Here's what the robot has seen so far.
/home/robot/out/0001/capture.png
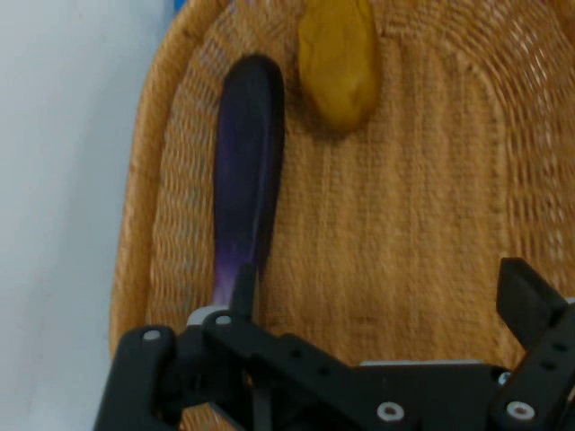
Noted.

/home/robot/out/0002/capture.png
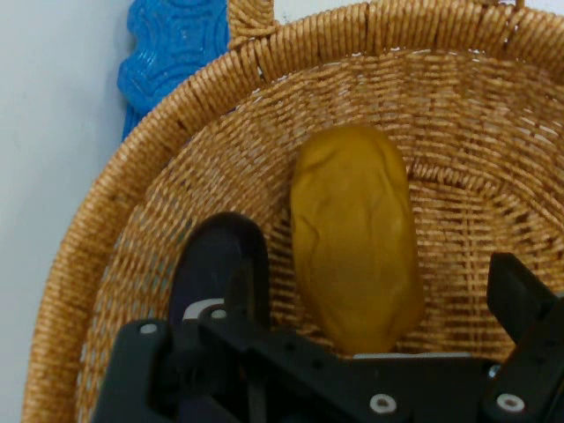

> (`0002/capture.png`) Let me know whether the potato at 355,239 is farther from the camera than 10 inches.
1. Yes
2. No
2
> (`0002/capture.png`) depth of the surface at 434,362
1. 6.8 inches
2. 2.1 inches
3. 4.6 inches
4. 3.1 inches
3
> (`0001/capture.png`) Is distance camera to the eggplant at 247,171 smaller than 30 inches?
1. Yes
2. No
1
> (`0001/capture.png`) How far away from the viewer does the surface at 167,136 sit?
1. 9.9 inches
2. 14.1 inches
2
